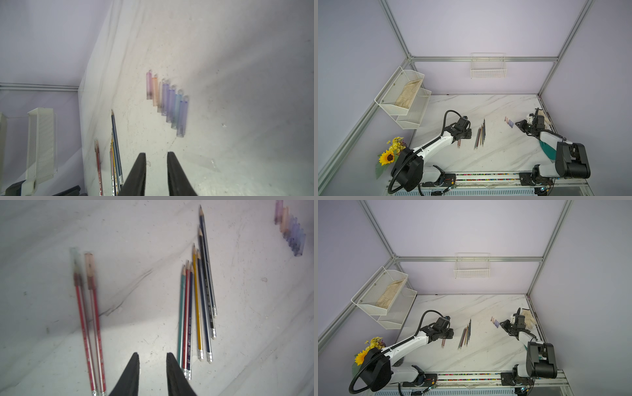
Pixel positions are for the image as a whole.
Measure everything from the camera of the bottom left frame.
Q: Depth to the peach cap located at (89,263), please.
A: Maybe 15.7 centimetres.
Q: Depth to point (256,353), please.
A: Maybe 21.6 centimetres.
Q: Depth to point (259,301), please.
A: Maybe 22.1 centimetres.
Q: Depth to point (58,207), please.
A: Maybe 15.3 centimetres.
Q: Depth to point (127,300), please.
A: Maybe 16.9 centimetres.
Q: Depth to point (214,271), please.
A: Maybe 20.1 centimetres.
